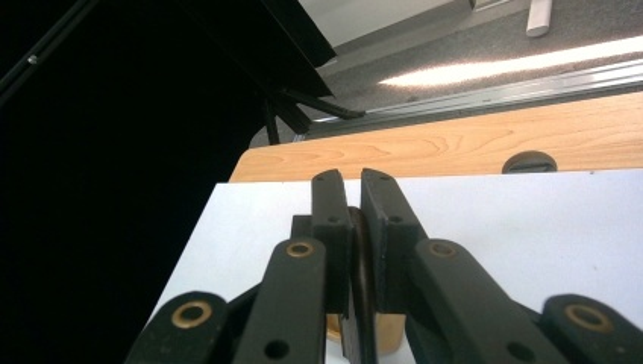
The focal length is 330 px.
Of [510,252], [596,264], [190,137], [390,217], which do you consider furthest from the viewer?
[190,137]

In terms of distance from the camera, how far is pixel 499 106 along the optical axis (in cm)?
112.6

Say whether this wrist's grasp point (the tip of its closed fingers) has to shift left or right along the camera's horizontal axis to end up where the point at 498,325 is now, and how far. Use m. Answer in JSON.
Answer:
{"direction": "right", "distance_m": 0.018}

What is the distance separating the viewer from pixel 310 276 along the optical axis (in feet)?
0.207

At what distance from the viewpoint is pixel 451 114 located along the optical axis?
1212 millimetres

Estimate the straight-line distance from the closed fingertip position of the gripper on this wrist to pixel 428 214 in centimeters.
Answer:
27.2

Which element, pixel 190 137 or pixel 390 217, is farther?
pixel 190 137

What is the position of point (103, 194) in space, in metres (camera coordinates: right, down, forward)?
(-0.715, 0.041, 1.081)

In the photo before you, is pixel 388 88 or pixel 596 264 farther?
pixel 388 88

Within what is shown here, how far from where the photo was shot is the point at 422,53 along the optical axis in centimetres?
152.6

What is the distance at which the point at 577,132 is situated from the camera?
33.2 cm

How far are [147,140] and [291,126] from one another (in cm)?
71.2

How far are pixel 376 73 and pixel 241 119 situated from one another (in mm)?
705

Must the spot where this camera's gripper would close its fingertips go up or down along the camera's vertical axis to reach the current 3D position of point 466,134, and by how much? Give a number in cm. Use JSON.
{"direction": "up", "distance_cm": 6.8}

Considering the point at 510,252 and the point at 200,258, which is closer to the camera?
the point at 510,252

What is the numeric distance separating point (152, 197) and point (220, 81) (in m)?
0.564

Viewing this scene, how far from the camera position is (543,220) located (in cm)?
29.0

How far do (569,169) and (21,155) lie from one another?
124.5cm

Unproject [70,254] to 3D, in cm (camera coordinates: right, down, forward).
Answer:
(-77.3, 22.1, 101.1)

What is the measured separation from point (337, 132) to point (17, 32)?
45.42 inches

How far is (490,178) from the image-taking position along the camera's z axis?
33.9 cm

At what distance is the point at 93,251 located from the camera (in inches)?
41.63

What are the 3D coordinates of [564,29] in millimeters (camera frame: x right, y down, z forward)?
(861, -539, 1149)

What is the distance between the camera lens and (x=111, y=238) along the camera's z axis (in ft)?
3.602

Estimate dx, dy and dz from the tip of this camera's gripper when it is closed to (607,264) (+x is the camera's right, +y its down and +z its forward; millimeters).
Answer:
(210, 54, 137)

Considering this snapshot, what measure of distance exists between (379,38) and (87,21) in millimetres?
1333

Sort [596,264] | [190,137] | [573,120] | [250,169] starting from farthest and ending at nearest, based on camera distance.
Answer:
1. [190,137]
2. [250,169]
3. [573,120]
4. [596,264]
